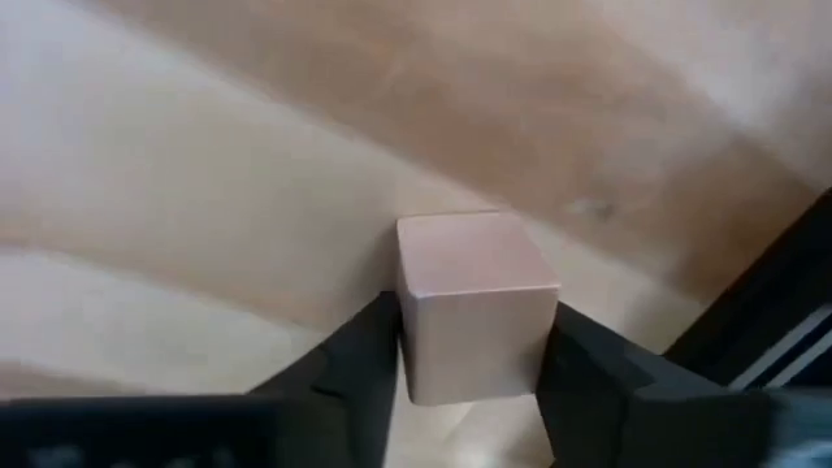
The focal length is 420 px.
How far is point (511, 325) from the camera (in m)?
0.084
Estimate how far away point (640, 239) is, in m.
0.116
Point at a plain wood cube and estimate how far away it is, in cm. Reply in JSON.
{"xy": [477, 281], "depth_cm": 8.2}
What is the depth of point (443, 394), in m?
0.094
